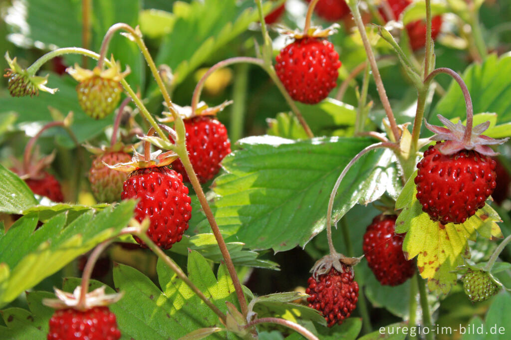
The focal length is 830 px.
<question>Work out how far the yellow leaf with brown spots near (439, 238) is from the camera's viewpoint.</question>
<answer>14.9 cm</answer>
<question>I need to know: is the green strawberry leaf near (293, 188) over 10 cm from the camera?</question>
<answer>Yes</answer>
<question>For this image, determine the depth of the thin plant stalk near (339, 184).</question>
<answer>14.6 cm</answer>
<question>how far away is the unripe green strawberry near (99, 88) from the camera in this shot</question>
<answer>14.2 cm</answer>
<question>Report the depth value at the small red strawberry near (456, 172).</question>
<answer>13.6 cm</answer>
